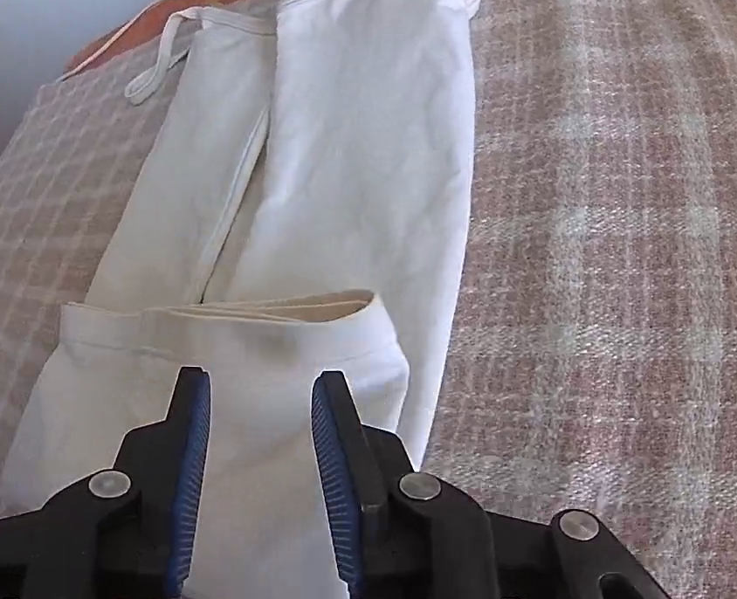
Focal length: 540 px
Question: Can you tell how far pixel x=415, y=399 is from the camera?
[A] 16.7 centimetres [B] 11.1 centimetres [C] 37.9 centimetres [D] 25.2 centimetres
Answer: A

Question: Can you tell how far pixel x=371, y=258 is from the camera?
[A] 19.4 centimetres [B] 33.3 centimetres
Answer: A

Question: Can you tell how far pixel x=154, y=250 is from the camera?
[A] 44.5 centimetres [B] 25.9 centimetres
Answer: B

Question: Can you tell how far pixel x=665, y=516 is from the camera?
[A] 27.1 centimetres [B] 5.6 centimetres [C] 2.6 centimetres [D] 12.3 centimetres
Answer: D

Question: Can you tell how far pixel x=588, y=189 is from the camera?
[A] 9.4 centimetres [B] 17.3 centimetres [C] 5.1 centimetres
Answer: B

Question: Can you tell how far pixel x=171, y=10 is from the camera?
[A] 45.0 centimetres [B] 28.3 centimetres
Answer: A

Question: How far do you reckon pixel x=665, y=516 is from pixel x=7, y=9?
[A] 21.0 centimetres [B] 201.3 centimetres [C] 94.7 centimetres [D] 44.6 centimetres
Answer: C

